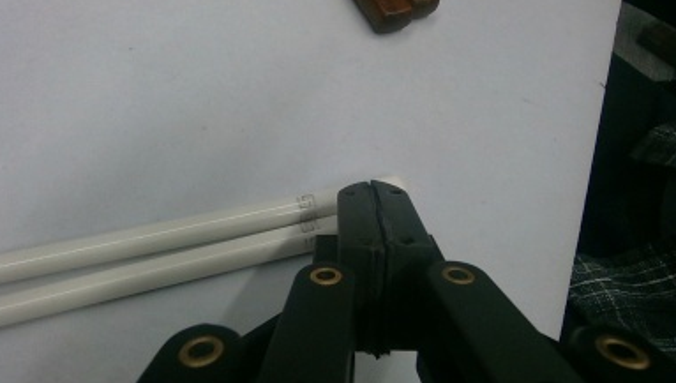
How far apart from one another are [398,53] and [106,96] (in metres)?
0.110

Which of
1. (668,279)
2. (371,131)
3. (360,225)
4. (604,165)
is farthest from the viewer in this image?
(604,165)

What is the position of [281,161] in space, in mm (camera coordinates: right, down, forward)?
(-19, -10, 127)

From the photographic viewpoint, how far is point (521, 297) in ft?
0.410

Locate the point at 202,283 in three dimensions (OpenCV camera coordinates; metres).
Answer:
(-0.038, 0.025, 0.106)

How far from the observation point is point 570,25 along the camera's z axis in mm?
193

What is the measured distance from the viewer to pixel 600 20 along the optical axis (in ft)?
0.655

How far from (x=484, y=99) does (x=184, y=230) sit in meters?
0.126

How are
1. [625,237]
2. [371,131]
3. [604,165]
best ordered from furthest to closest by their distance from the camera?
[604,165] > [625,237] > [371,131]

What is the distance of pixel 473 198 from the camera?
137 millimetres

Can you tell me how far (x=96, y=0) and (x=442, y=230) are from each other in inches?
5.85

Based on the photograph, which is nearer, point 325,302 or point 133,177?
point 325,302

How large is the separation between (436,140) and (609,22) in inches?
5.47

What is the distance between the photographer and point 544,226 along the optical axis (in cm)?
13.8

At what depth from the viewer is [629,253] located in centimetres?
21.7

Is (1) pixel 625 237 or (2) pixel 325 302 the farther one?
(1) pixel 625 237

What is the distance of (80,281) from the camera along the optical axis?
9.8cm

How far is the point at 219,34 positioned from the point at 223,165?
0.056 m

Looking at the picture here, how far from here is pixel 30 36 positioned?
12.6 cm

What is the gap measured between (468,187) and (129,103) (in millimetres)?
119

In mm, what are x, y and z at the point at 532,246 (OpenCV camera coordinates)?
(68, 19, 134)

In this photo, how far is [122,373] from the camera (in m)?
0.093

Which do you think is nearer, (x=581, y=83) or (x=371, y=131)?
(x=371, y=131)
